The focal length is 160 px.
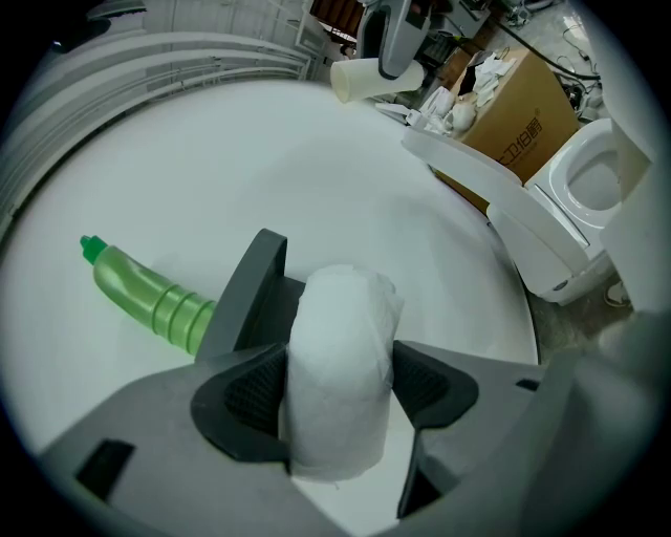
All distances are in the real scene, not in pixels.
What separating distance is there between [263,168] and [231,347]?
1.038 ft

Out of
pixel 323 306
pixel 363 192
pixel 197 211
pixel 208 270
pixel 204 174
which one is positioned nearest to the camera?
pixel 323 306

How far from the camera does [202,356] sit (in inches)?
2.58

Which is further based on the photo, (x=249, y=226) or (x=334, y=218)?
(x=334, y=218)

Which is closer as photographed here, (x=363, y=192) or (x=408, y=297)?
(x=408, y=297)

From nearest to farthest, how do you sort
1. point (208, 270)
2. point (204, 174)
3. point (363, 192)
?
point (208, 270), point (204, 174), point (363, 192)

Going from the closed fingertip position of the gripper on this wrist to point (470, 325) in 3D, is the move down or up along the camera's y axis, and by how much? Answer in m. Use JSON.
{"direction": "down", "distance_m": 0.078}

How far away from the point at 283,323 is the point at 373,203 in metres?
0.288

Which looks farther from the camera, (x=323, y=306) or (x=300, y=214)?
(x=300, y=214)

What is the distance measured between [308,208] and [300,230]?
0.168ft

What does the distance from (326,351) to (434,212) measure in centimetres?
45.0

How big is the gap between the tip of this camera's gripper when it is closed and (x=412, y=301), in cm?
18.0

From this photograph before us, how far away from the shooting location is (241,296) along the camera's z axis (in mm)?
89

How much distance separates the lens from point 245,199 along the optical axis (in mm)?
220

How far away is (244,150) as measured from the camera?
26.9 cm

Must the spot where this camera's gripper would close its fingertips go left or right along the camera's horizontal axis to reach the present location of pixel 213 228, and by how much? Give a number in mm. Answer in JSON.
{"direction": "left", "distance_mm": 179}

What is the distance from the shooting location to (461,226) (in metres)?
0.393

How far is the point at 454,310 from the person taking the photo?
0.274 metres

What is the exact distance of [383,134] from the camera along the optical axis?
492 millimetres

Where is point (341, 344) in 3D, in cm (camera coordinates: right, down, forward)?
(0.2, 3.7, 7.0)

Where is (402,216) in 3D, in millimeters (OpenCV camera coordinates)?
(146, -113, 334)

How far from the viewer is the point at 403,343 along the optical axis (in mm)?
77

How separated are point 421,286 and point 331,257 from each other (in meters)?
0.174

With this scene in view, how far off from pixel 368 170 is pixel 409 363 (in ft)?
1.415

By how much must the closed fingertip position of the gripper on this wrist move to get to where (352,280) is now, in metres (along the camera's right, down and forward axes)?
(0.001, -0.045, -0.021)

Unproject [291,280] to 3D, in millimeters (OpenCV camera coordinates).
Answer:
(-55, 17, 187)

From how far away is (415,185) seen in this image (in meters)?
0.404
